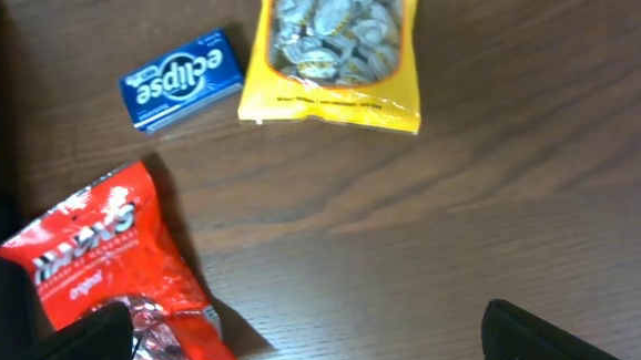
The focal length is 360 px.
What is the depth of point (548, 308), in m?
0.216
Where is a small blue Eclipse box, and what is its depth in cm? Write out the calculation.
Position in the image: (181, 78)
Edge pixels: (127, 109), (235, 55)
Apparent size = √((235 − 127)² + (109 − 55)²) = 121 px
Real size ≈ 7.7 cm
Depth = focal length × real size / apparent size = 360 × 7.7 / 121 = 22.9 cm
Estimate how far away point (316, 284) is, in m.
0.234
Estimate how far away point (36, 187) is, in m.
0.261
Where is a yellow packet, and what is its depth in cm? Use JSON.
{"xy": [333, 55], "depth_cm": 21.3}
